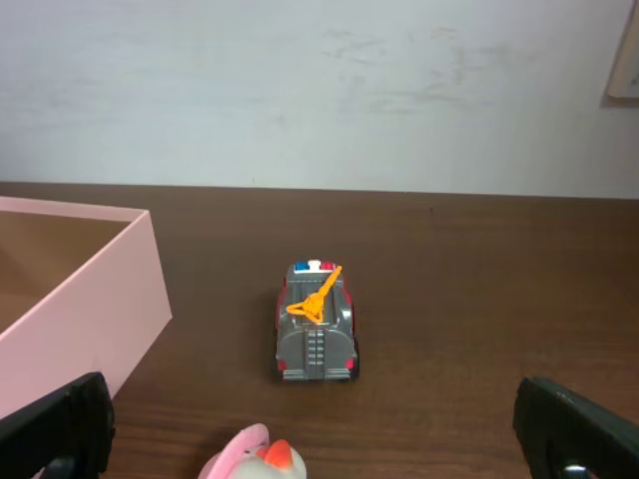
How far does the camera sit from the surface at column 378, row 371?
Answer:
approximately 32.4 cm
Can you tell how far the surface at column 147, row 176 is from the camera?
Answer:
approximately 63.0 cm
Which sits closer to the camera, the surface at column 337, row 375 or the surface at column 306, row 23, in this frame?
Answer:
the surface at column 337, row 375
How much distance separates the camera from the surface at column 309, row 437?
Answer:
approximately 27.5 cm
